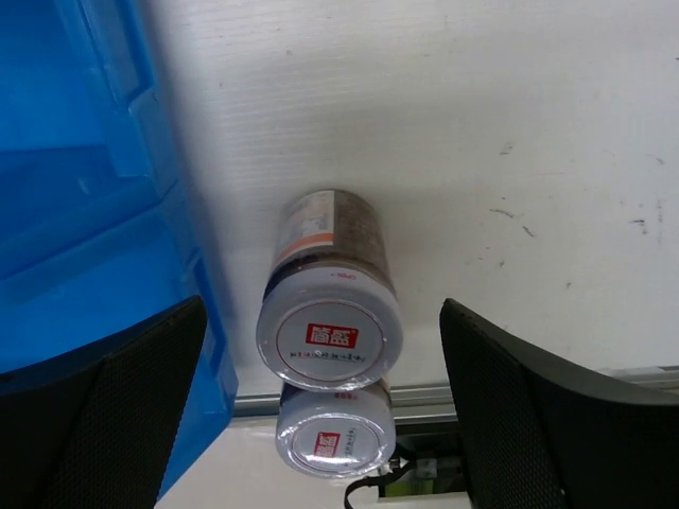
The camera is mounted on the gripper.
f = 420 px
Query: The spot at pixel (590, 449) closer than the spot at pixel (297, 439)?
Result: yes
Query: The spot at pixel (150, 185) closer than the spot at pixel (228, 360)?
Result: yes
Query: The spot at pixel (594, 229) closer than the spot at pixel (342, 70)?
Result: no
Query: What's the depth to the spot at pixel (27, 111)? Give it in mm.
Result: 210
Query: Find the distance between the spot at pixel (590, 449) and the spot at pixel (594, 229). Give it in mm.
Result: 231
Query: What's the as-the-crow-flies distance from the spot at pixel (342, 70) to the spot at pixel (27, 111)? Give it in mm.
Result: 162
